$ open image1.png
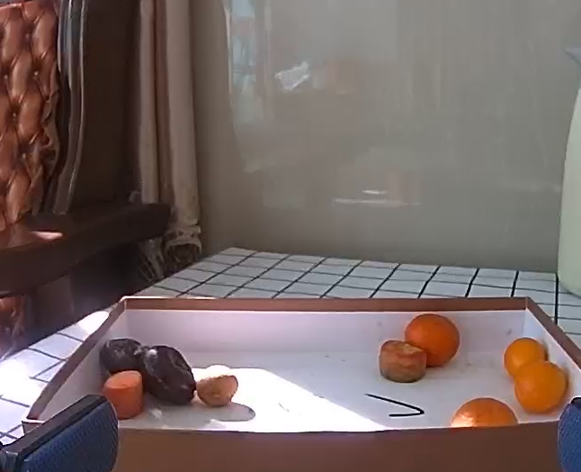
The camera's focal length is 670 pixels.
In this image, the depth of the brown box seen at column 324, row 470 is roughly 33 centimeters.
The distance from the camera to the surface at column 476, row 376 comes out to 48 centimeters.
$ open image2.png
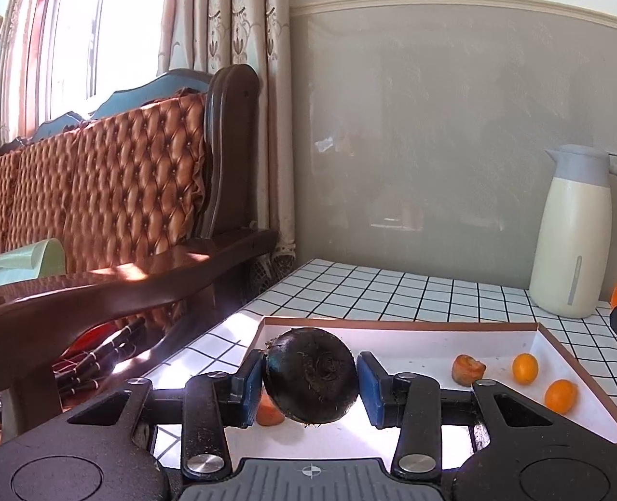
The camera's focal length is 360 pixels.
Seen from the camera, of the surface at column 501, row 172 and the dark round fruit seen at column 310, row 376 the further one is the surface at column 501, row 172.
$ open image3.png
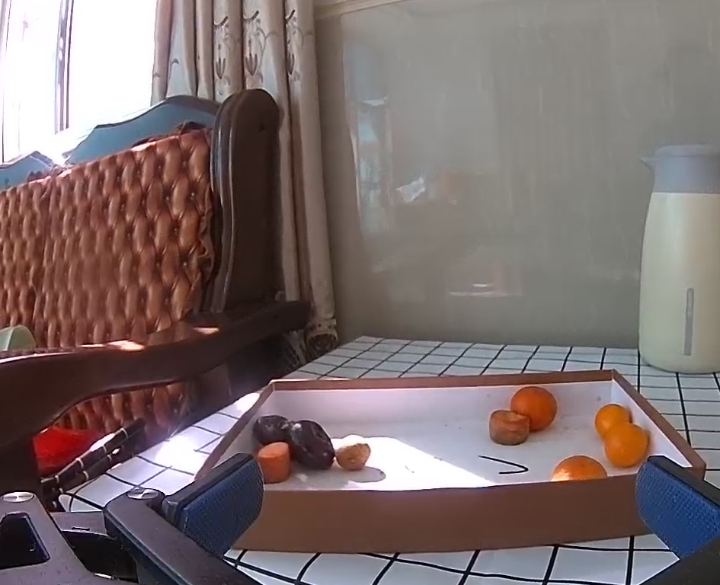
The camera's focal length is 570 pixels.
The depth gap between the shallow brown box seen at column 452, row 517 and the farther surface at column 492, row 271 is 51 centimeters.
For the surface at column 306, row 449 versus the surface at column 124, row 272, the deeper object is the surface at column 124, row 272.
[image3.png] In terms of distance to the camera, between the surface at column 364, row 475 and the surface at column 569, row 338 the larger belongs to the surface at column 569, row 338.
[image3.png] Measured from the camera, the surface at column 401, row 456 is 46 centimeters away.
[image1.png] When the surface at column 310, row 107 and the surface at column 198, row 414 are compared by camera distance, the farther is the surface at column 310, row 107.
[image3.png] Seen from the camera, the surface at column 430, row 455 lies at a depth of 46 centimeters.
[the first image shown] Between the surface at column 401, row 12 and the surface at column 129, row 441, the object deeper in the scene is the surface at column 401, row 12.
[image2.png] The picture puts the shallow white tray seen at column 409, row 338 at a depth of 37 centimeters.
